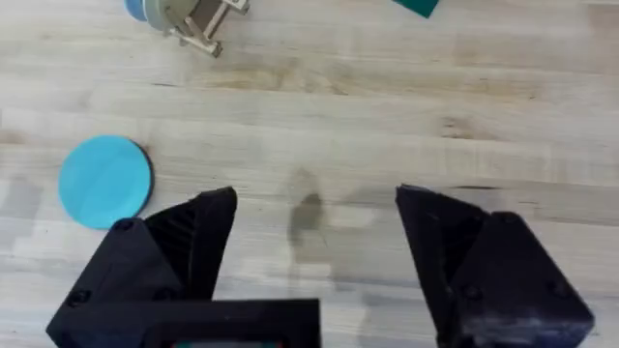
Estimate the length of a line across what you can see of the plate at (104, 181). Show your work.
True size ≈ 12.0 cm
Opposite edges: (61, 201), (149, 159)
Apparent size = sqrt((149 - 61)^2 + (201 - 159)^2) = 98 px
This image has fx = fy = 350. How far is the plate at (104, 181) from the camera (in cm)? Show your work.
Distance = focal length * true size / apparent size = 350 * 12.0 / 98 = 42.9 cm
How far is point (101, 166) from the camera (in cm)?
43.9
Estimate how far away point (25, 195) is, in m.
0.444
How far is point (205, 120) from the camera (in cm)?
44.5
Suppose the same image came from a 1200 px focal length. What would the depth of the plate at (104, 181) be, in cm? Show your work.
Distance = focal length * true size / apparent size = 1200 * 12.0 / 98 = 146.9 cm
